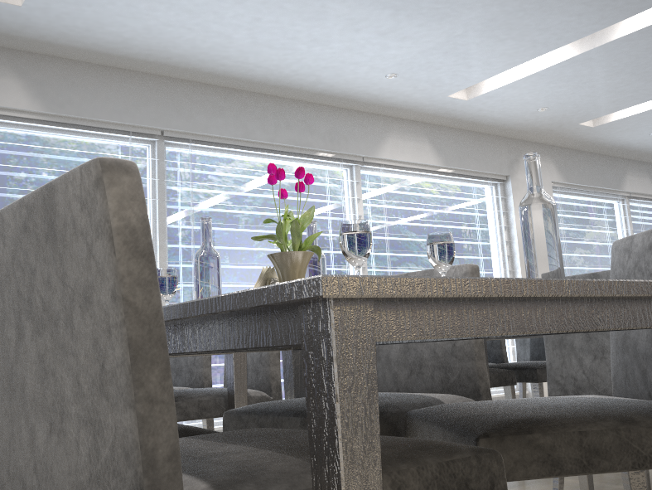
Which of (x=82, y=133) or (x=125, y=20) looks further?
(x=82, y=133)

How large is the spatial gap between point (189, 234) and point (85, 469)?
4481mm

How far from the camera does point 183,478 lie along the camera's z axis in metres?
0.73

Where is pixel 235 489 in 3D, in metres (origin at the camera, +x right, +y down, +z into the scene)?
(-0.08, 0.23, 0.70)

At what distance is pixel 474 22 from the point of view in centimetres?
449

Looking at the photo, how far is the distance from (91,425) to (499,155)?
21.8ft

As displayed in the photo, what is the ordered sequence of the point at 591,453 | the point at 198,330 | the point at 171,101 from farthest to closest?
the point at 171,101
the point at 591,453
the point at 198,330

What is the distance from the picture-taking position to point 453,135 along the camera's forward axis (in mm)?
6663

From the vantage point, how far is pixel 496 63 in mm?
5184

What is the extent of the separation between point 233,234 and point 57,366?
4596mm

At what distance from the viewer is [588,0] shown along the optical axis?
14.1 feet

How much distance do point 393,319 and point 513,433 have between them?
1.37ft

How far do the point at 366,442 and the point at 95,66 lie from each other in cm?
453

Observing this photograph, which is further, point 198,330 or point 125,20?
point 125,20

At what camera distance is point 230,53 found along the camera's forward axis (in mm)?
4700

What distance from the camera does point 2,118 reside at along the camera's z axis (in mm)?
4395

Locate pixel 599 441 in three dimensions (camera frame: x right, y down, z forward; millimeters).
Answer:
(382, 274, 1052)

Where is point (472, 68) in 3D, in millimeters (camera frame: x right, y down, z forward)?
(1052, -1268, 5247)

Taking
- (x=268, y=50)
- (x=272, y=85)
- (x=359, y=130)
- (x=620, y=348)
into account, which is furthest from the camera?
(x=359, y=130)

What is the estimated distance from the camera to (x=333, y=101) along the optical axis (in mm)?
5760

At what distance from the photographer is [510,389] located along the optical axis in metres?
3.18

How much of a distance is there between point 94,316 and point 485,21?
4.22m

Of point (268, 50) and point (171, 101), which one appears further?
point (171, 101)
